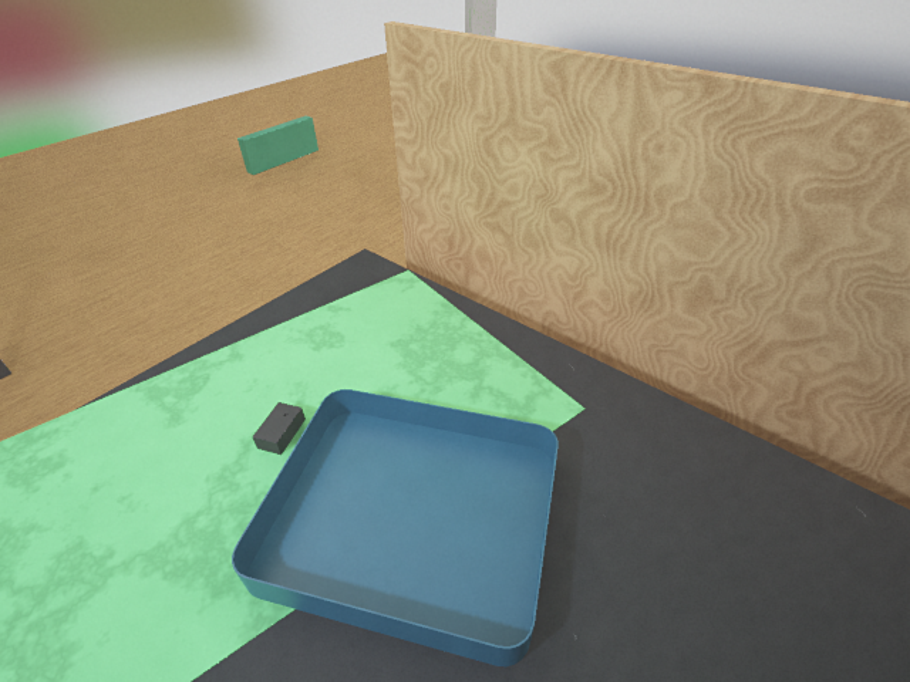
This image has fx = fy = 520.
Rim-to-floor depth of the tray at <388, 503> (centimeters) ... 4.5
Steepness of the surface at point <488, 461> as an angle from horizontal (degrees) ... 0
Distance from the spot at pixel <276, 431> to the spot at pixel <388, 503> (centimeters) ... 17.6
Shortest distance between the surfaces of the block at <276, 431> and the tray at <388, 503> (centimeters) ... 3.4
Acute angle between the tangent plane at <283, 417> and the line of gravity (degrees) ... 88
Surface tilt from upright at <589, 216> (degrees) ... 0
